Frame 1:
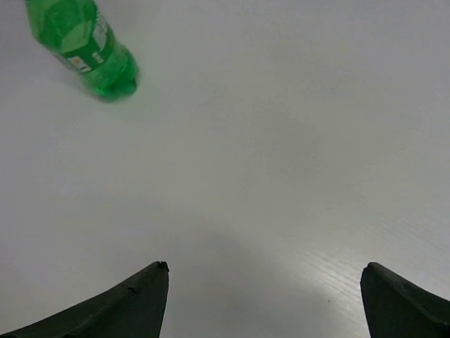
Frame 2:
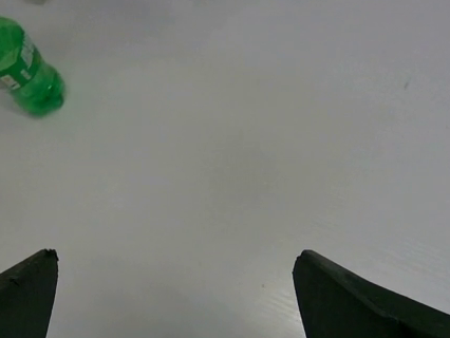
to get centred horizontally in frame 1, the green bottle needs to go right.
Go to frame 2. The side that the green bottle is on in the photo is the left.
